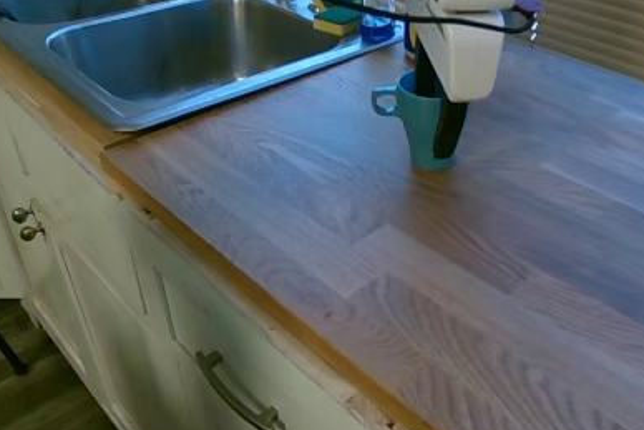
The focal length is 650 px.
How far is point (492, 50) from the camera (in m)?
0.530
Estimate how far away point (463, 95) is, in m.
0.548
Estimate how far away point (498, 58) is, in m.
0.534
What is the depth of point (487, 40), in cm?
52.5
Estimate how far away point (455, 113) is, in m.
0.610
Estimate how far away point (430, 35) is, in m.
0.607
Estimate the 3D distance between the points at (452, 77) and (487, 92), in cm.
3.5
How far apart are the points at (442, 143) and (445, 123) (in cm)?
2.7
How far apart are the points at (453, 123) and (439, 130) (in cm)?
1.7
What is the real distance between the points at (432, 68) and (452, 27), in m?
0.172
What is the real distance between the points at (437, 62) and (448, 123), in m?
0.063
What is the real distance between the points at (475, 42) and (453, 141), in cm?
13.8
